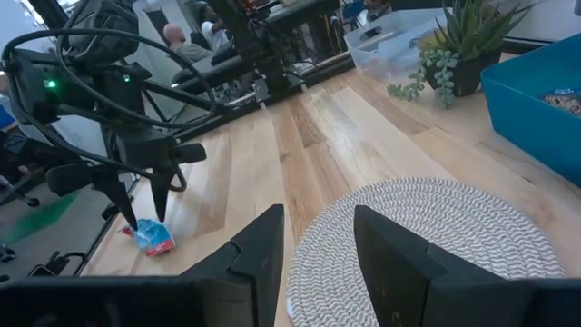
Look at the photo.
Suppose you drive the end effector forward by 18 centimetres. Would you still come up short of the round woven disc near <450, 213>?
No

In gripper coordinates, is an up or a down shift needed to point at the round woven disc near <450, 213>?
The gripper should go down.

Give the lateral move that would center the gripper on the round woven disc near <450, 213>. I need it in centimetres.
Should be 12.4 centimetres right.

